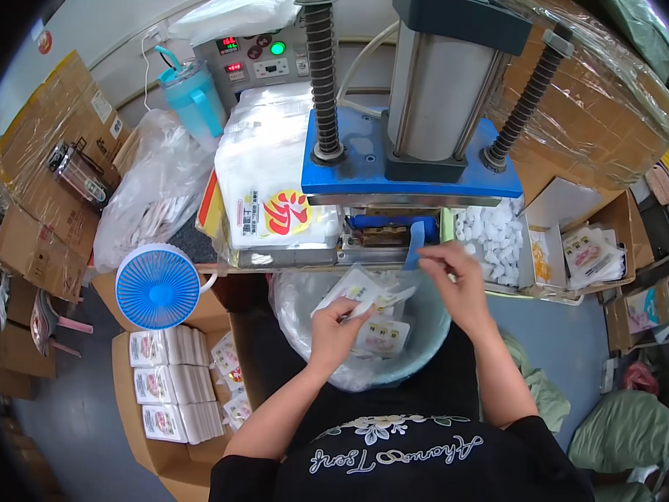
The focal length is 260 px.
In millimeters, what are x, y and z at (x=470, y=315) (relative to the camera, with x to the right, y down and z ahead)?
(167, 81, 278)

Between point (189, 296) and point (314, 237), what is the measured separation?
0.863 feet

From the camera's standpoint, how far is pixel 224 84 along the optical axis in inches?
17.92

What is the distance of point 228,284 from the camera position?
2.539ft

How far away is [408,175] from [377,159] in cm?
3.7

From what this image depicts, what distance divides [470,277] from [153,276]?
481mm

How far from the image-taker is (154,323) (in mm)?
369

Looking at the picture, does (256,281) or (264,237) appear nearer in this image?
(264,237)

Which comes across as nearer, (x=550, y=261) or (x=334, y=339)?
(x=334, y=339)

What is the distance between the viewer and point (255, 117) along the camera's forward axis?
443 millimetres

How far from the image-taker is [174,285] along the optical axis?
0.388m

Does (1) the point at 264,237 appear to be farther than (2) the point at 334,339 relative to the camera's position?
Yes

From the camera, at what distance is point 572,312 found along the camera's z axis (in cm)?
106.0

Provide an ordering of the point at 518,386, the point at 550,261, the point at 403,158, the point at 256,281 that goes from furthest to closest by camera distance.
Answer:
the point at 256,281, the point at 550,261, the point at 518,386, the point at 403,158

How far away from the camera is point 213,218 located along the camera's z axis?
0.431m

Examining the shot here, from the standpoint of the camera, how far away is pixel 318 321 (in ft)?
1.147

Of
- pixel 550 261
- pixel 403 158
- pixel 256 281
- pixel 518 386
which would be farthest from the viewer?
pixel 256 281

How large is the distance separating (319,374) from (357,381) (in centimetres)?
17.3

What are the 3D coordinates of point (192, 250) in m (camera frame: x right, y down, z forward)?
(-0.302, -0.002, 0.482)

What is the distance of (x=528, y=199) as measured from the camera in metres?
0.358

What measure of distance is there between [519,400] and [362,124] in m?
0.423

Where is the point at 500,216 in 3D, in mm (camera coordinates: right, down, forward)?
(306, -67, 402)

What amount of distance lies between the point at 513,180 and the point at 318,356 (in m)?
0.332
